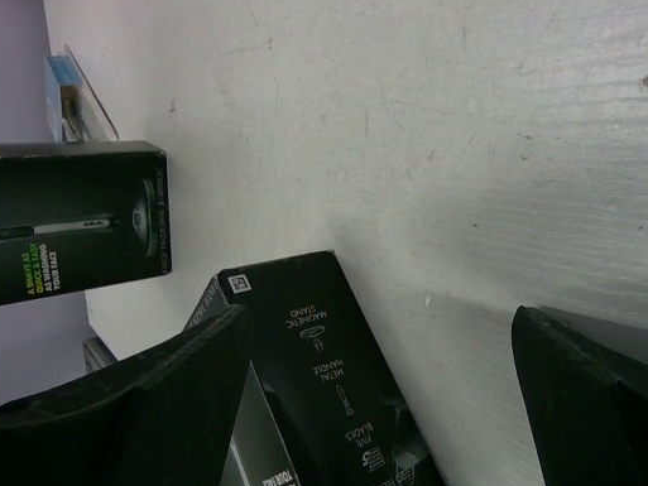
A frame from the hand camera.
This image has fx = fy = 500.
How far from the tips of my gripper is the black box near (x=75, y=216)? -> ~27.9 cm
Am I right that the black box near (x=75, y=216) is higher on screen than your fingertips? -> yes
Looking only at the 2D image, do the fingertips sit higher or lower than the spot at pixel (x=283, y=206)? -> lower
